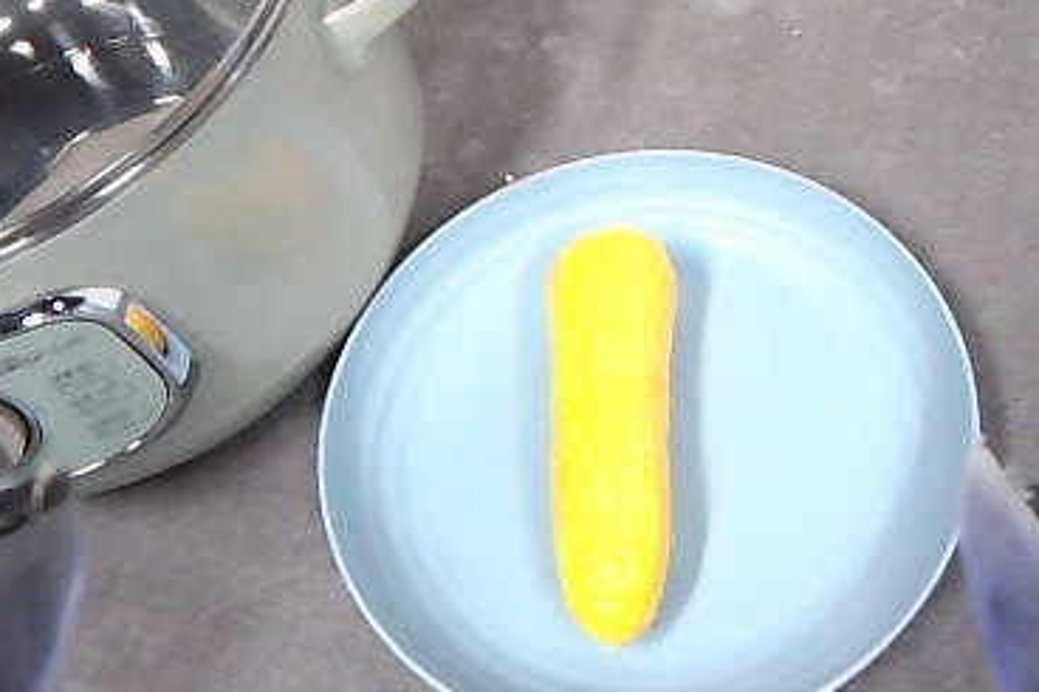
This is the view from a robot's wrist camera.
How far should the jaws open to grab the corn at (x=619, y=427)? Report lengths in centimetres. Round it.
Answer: Around 4 centimeters
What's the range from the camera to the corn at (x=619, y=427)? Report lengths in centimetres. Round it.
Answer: Around 37 centimeters
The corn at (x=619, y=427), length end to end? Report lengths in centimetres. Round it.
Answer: Around 13 centimeters
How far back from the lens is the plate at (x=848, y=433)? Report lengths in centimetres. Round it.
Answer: Around 39 centimeters
